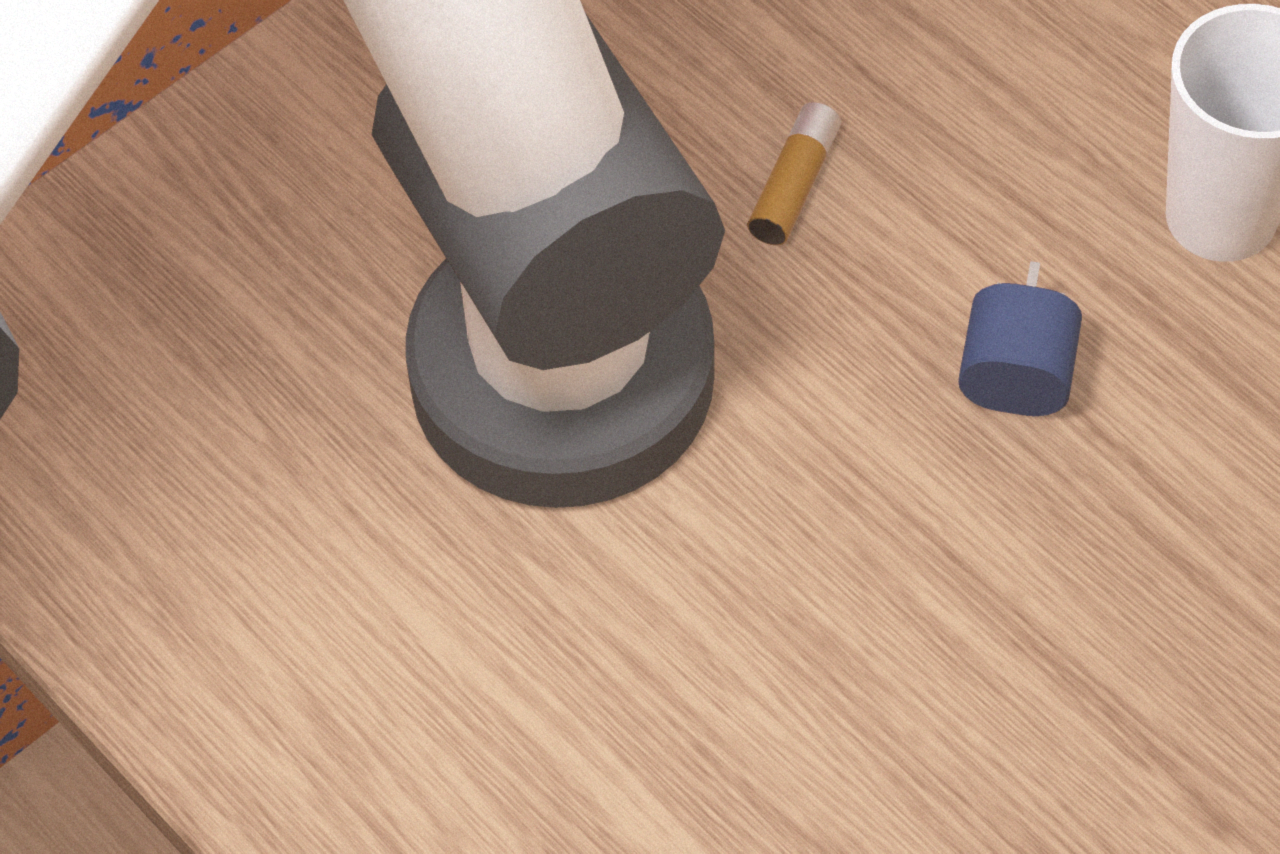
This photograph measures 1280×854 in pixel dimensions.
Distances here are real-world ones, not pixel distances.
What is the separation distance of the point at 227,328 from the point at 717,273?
0.675 feet

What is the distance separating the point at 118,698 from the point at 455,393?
177mm

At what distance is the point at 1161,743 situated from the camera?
116.1 centimetres

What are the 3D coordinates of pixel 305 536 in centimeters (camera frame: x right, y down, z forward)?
(-13.4, 4.4, 121.7)

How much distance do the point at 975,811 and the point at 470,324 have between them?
270mm

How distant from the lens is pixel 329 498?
4.021 feet

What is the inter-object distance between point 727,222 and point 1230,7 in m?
0.23

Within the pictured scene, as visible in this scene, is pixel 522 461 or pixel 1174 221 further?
pixel 1174 221

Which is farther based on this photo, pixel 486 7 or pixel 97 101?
pixel 97 101

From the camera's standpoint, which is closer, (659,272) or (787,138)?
(659,272)

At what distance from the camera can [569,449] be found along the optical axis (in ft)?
3.92

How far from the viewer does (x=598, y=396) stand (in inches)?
47.31

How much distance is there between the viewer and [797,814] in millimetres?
1150

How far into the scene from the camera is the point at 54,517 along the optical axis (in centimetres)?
122.4

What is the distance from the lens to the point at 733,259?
128.1 centimetres

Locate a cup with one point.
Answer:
(1217, 156)

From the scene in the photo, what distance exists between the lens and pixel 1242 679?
3.854 ft

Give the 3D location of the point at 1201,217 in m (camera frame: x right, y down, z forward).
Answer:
(0.230, -0.086, 1.250)
